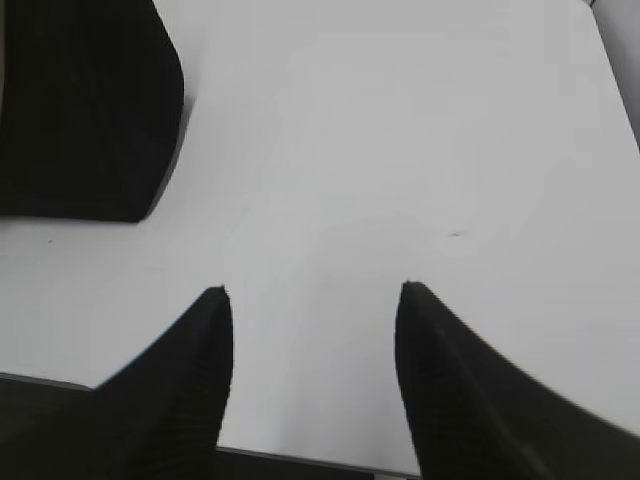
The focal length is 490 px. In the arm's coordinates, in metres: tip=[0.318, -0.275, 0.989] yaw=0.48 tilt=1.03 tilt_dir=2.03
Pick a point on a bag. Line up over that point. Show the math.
Bag: pixel (85, 111)
Going straight down, the gripper lands at: (299, 463)
Error right in the picture ~ -0.139 m
Error up in the picture ~ 0.192 m
Picture right, in the arm's axes = (cos(yaw), sin(yaw)) = (cos(0.48), sin(0.48)) = (0.887, 0.462)
Picture up, in the arm's axes = (-sin(yaw), cos(yaw)) = (-0.462, 0.887)
Move = error right * picture right + error up * picture up = -0.139 * (0.887, 0.462) + 0.192 * (-0.462, 0.887) = (-0.212, 0.106) m
New position = tip + move = (0.318, -0.275) + (-0.212, 0.106) = (0.106, -0.169) m
Length of the move = sqrt((-0.212)**2 + 0.106**2) = 0.237 m
Lined up to begin with (within 0.02 m)? 0.237 >= 0.02, so no
